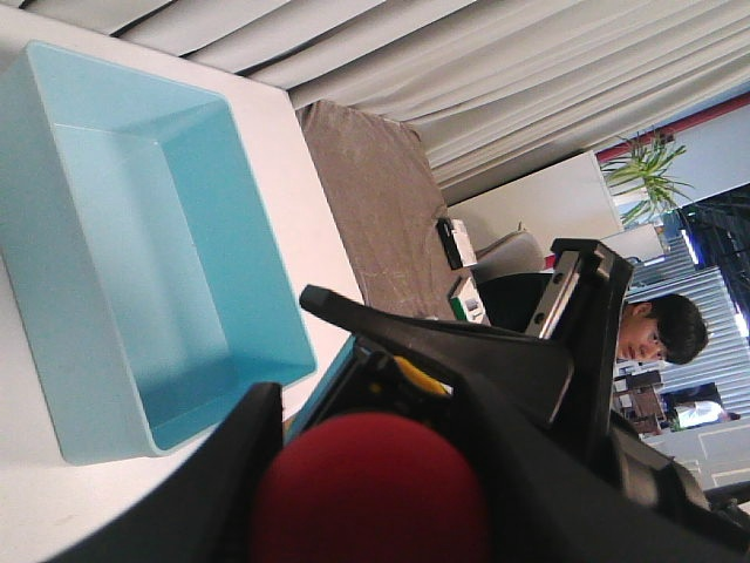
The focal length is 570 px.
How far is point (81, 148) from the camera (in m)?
0.549
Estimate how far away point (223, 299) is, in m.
0.646
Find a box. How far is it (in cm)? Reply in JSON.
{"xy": [157, 304], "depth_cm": 57.3}
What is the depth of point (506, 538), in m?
0.077
